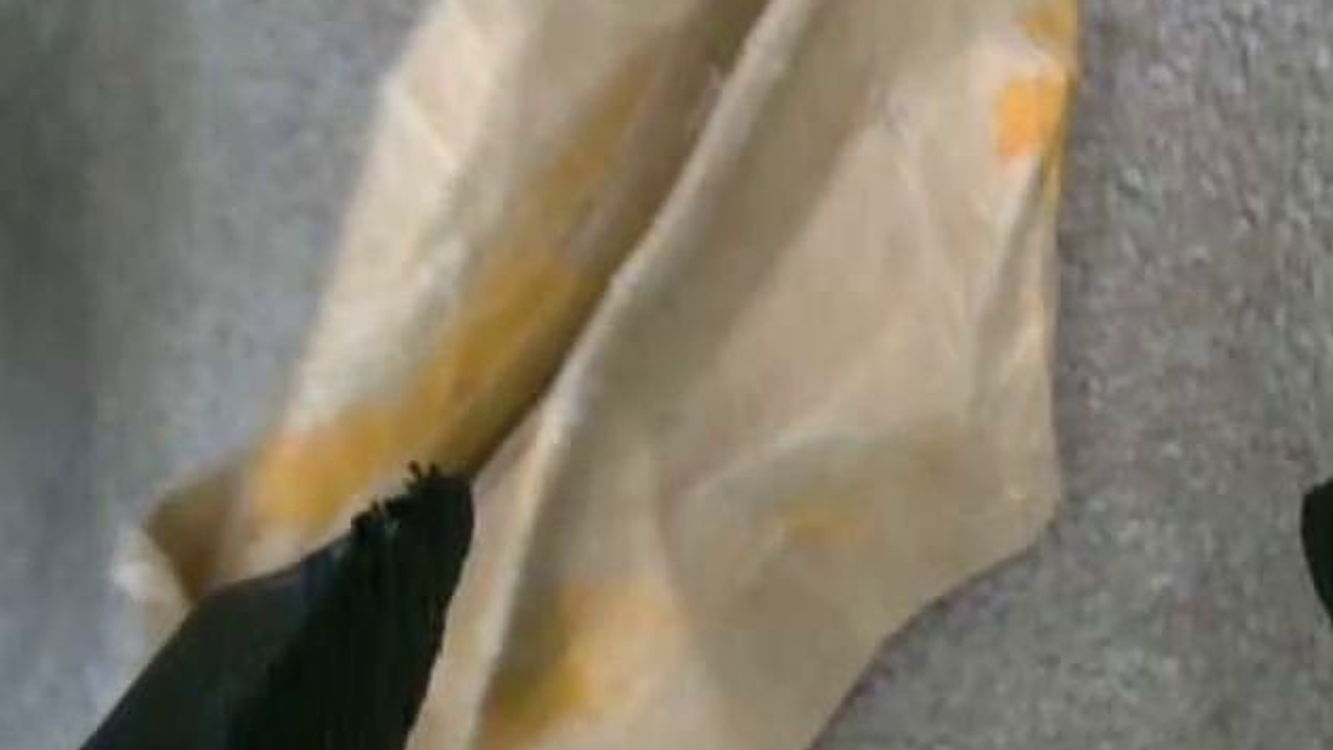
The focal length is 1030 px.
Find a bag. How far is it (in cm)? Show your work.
Location: (744, 366)
Edge pixels: (351, 199), (994, 564)
Size in pixels = √((994 - 351)² + (564 - 199)²) = 739 px
Real size ≈ 9.8 cm
Depth = focal length · real size / size in pixels = 1030 · 9.8 / 739 = 13.7 cm
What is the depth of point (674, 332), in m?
0.137
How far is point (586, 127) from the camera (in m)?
0.132
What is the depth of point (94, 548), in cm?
23.9
